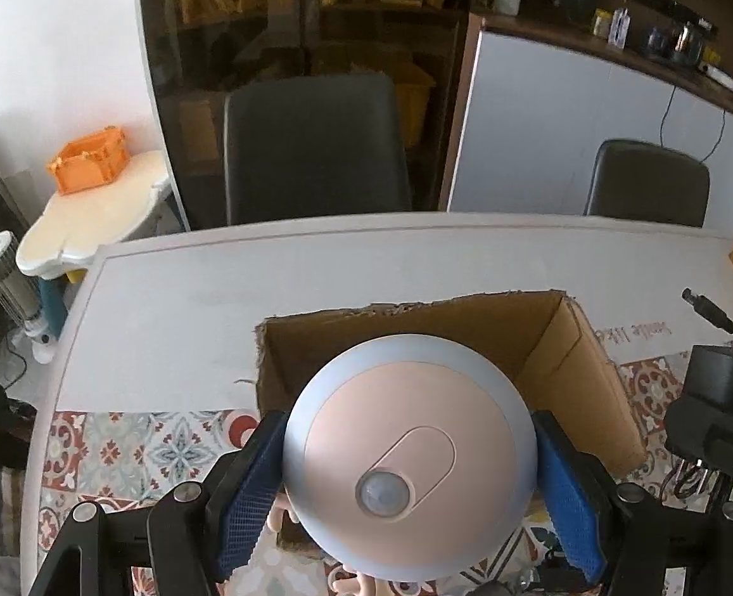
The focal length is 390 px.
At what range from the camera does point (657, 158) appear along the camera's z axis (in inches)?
22.38

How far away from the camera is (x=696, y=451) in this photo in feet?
0.281

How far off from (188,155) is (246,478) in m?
1.216

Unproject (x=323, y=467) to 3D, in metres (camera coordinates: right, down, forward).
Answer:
(-0.011, 0.040, 0.086)

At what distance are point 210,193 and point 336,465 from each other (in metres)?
1.242

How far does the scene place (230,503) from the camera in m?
0.074

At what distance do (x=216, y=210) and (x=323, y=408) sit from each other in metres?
1.263

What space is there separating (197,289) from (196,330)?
0.218 ft

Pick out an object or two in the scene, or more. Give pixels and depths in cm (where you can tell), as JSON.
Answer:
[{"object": "open cardboard box", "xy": [576, 352], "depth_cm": 26.8}, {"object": "pink toy", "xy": [359, 584]}, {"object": "round grey-and-pink sensor lamp", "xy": [408, 457], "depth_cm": 8.3}]

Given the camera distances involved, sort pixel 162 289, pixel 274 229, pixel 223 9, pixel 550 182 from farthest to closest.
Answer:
pixel 550 182
pixel 223 9
pixel 274 229
pixel 162 289

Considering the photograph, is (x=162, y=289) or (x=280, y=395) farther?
(x=162, y=289)

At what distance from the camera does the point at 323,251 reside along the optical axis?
1.731ft

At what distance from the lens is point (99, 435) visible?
0.341 m

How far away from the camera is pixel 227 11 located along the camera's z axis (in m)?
0.760

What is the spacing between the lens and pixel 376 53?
36.31 inches

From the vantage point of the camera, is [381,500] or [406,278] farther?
[406,278]

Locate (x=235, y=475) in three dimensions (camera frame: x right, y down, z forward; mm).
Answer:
(-32, 42, 83)

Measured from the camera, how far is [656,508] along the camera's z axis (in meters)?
0.056
